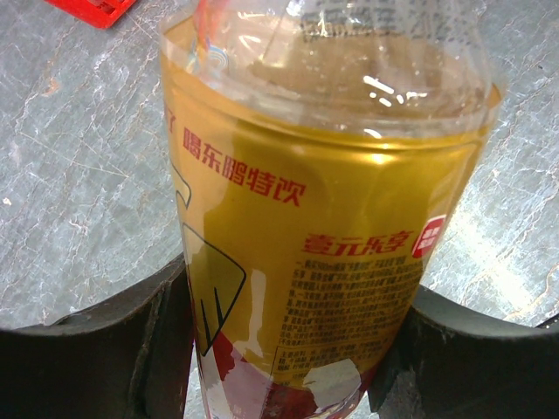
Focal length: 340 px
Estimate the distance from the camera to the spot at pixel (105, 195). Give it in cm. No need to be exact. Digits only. 33
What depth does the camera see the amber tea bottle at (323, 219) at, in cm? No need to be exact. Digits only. 6
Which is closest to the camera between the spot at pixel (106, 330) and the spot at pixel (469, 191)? spot at pixel (106, 330)
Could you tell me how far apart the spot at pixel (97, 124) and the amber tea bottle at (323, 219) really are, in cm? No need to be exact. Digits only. 34
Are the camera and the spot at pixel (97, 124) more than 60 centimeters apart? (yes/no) No
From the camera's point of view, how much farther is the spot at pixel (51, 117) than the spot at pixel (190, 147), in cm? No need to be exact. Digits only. 27
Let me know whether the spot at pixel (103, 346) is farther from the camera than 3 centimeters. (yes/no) Yes
